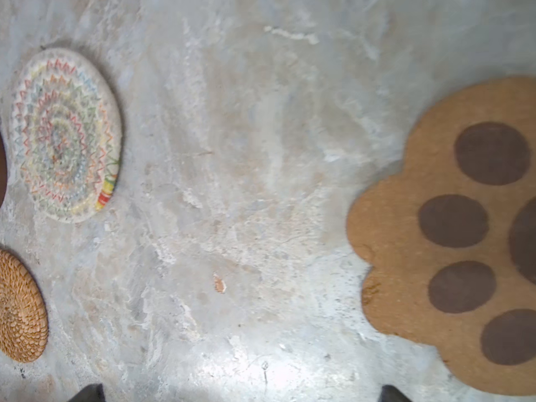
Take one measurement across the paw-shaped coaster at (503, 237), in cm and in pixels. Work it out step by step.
Real size ≈ 11.7 cm
Edge pixels: (498, 80), (498, 393)
Size in pixels = 393 - 80 = 313 px
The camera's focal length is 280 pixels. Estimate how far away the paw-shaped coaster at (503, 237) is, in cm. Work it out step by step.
Distance = focal length × real size / size in pixels = 280 × 11.7 / 313 = 10.5 cm
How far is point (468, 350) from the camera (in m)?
0.122
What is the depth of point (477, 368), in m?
0.122
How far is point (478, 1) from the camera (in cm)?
10.4
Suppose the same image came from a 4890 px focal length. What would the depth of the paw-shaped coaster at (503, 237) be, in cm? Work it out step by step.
Distance = focal length × real size / size in pixels = 4890 × 11.7 / 313 = 182.8 cm
